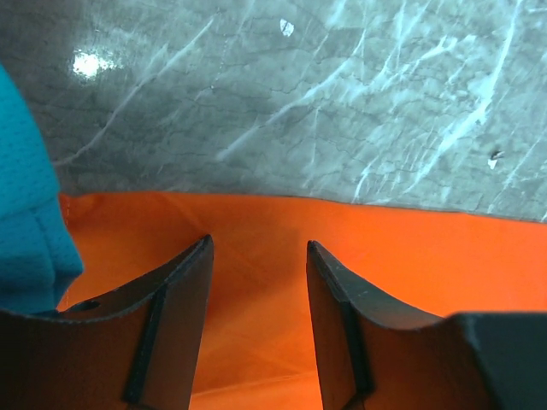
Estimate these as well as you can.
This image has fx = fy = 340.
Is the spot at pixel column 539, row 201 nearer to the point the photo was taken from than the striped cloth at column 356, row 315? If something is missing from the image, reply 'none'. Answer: none
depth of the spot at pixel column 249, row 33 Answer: 14.3cm
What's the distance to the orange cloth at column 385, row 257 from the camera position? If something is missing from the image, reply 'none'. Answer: 20.6cm
